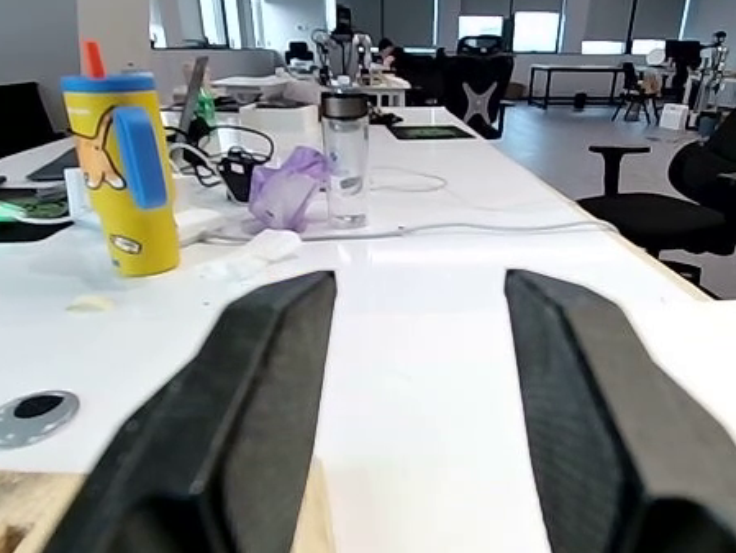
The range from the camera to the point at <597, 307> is 7.1 cm.
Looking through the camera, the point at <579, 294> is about 7.5 cm away.
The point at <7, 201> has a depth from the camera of 82.6 cm.
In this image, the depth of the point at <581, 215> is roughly 73.9 cm.
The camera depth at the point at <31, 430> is 33.8 cm.
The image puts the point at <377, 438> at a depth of 32.1 cm.
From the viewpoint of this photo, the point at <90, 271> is 58.6 cm away.
